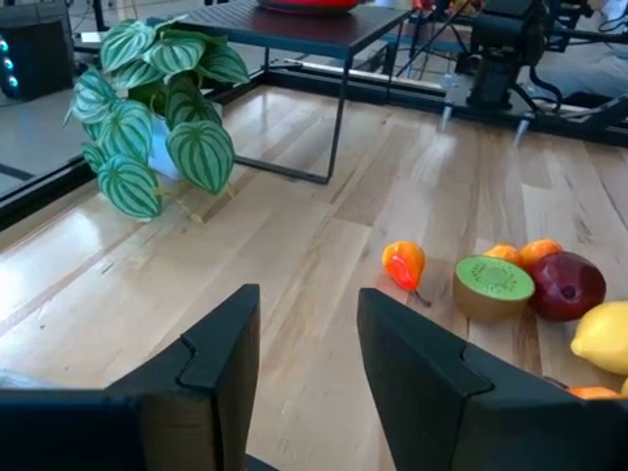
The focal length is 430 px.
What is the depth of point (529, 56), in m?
0.59
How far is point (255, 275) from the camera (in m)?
0.32
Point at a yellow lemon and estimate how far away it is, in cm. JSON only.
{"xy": [626, 338], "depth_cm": 24.5}
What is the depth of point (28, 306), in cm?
28.1
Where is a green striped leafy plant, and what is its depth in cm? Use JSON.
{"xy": [160, 59], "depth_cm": 36.1}
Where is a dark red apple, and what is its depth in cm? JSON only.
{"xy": [571, 285], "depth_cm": 27.6}
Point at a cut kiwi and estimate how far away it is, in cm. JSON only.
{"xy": [492, 283], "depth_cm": 28.1}
